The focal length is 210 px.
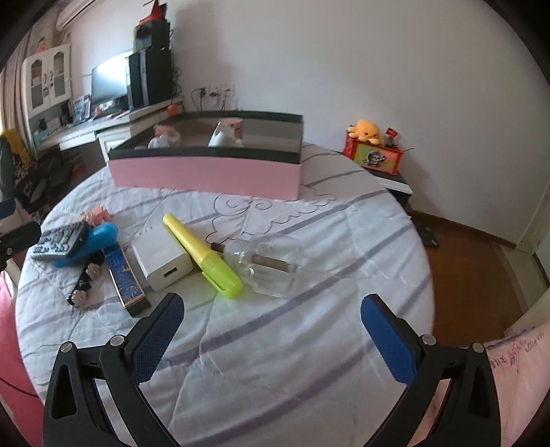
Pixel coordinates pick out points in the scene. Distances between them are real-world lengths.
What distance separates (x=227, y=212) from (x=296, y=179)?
0.271 feet

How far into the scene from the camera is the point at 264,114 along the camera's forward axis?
0.380 meters

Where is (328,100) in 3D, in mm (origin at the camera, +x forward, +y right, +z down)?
(1039, 341, -797)

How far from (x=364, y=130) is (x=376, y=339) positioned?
1.163 meters

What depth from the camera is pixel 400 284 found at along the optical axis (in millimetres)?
157

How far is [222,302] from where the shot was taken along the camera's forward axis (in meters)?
0.143

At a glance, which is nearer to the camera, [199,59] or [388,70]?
[388,70]

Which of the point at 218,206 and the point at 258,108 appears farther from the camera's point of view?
the point at 258,108

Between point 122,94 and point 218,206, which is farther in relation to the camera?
point 122,94

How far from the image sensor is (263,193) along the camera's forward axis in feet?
0.791

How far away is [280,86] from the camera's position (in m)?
1.026

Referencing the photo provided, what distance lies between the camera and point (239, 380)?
102mm

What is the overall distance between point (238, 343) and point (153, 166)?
232 mm

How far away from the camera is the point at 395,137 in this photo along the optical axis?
1.077 m

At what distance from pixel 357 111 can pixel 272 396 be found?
1375mm

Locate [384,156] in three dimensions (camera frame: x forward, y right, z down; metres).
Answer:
(1.012, 0.640, -0.445)

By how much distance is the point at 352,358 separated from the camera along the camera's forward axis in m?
0.113
